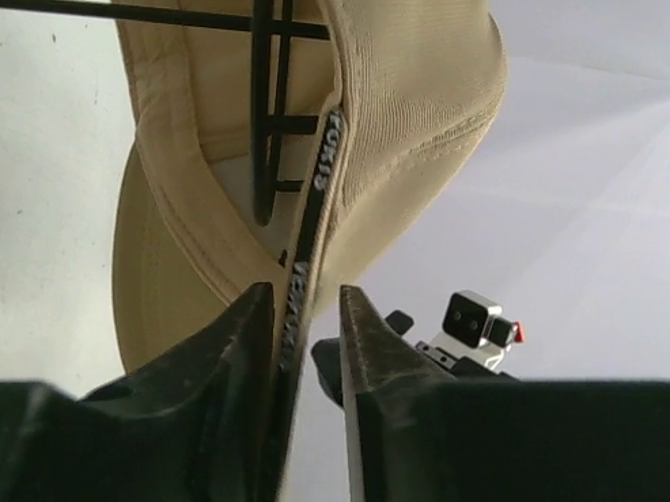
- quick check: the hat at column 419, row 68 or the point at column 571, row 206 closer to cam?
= hat at column 419, row 68
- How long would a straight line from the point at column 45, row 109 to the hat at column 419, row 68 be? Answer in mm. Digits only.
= 375
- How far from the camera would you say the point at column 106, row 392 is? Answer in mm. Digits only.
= 72
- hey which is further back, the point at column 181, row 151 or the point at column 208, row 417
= point at column 181, row 151
